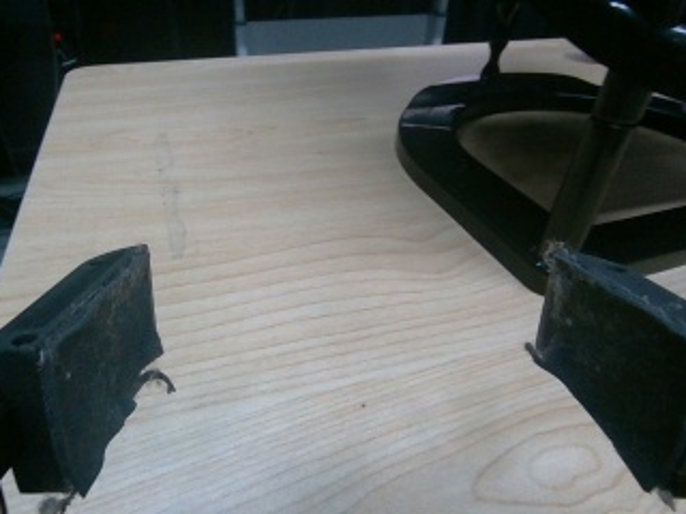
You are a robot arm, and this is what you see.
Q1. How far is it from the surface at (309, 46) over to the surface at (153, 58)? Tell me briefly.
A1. approx 0.560 meters

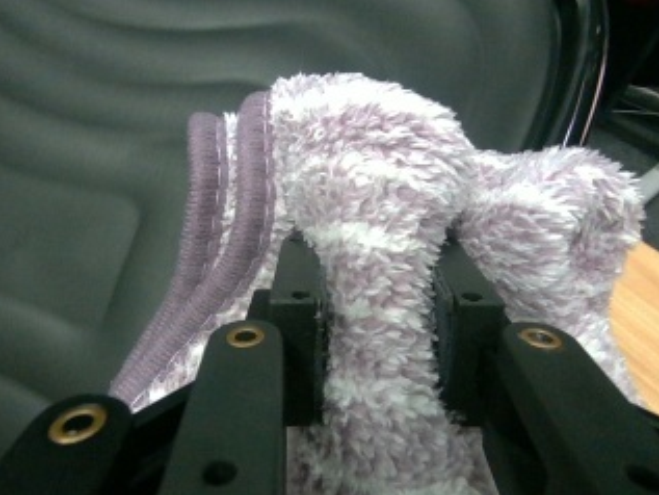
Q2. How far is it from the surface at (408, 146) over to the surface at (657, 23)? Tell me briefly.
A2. approx 1.534 meters

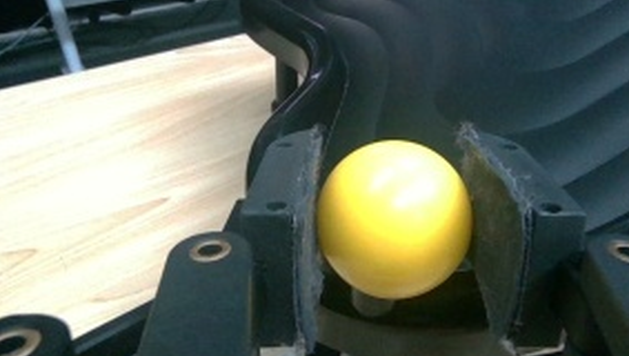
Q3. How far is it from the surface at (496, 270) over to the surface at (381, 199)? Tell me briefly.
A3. approx 0.022 meters

